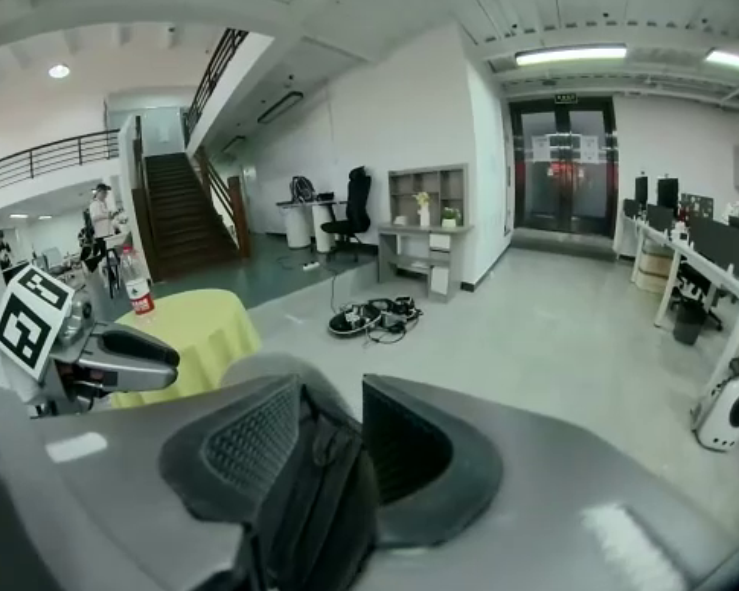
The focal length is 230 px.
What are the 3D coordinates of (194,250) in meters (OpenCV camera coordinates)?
(-2.760, -0.651, 2.945)

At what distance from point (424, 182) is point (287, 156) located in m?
2.770

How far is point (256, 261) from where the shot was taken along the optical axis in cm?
298.0

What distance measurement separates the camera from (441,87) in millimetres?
1740

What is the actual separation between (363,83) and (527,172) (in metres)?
3.352

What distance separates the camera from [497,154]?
2489 millimetres

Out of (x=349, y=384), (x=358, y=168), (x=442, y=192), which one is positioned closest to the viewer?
(x=349, y=384)

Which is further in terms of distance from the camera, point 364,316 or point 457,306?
point 457,306

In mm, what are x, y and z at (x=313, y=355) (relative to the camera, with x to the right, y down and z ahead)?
(-411, 458, 1681)

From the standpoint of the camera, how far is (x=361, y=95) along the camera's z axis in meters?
2.243

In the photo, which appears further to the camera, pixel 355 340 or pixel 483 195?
pixel 483 195

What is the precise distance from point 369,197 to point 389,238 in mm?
642

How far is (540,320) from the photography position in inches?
74.07

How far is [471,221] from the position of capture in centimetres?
219.3

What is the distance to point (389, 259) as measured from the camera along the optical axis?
280.9cm

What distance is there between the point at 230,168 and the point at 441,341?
20.962 feet

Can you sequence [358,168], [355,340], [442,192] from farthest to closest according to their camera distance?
[358,168]
[442,192]
[355,340]

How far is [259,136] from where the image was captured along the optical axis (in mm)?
3820

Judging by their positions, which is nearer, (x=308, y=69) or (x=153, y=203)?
(x=308, y=69)

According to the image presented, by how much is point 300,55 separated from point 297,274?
103.85 inches

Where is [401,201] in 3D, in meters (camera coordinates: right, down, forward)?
(0.399, -1.089, 2.573)

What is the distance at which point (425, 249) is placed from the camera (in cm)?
264.6

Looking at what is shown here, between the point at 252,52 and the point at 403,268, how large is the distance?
10.277 ft
